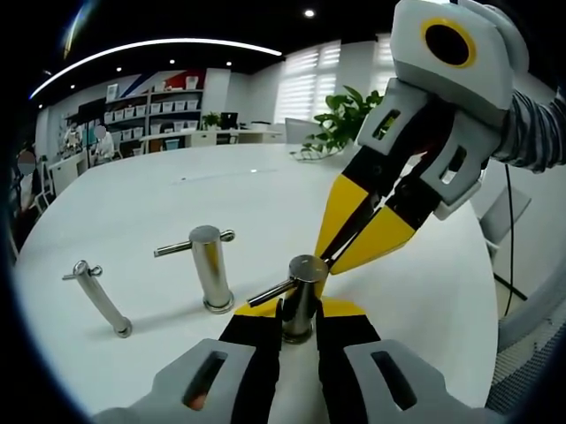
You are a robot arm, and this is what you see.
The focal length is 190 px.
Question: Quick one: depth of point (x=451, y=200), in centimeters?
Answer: Maybe 6.6 centimeters.

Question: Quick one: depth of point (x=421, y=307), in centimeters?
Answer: Maybe 13.7 centimeters.

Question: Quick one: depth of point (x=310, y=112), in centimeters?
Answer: Maybe 310.9 centimeters.

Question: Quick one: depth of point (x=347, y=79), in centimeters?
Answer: Maybe 231.8 centimeters.

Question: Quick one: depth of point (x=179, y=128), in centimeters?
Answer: Maybe 382.7 centimeters.

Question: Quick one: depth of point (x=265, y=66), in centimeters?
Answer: Maybe 394.0 centimeters.

